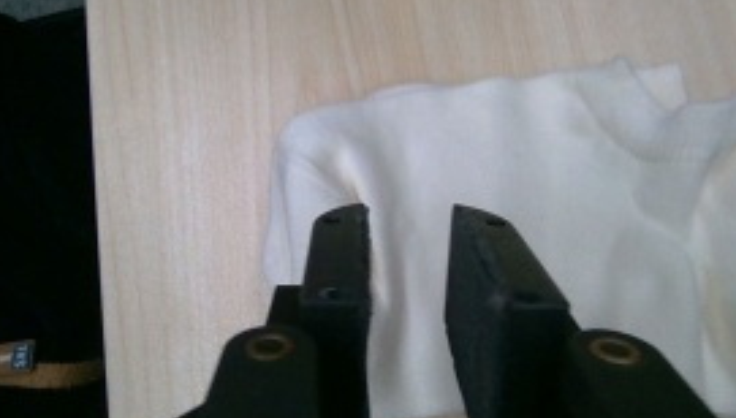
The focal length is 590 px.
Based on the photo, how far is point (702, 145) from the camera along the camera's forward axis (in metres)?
0.164

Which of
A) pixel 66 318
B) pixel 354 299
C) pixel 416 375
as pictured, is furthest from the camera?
pixel 66 318

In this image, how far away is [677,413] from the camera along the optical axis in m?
0.060

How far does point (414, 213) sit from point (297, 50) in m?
0.065

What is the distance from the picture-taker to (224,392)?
6.2cm

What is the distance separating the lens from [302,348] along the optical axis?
70 millimetres

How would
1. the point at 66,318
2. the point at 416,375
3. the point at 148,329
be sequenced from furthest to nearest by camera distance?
the point at 66,318 > the point at 148,329 > the point at 416,375

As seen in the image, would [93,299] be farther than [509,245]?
Yes

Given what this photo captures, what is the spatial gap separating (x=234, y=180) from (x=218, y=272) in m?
0.028

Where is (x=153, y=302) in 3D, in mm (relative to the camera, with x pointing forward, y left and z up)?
(169, 62, -27)

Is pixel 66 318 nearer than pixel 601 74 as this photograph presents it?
No

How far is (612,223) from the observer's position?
6.41 inches

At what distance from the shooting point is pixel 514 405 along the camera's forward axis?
7.7 centimetres

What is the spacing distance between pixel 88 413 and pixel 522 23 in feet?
0.782

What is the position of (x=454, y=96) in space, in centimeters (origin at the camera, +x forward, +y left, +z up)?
(17.1, -2.5, 3.2)

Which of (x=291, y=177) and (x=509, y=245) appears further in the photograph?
(x=291, y=177)

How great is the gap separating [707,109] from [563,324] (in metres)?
0.122

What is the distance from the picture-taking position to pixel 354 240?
9.2cm

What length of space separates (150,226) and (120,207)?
0.011 meters

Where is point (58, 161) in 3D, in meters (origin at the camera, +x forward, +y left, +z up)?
(0.283, 0.152, 0.023)

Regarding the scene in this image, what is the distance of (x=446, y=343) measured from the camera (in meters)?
0.144

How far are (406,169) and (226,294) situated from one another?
62 millimetres

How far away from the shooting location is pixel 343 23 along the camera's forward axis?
182mm
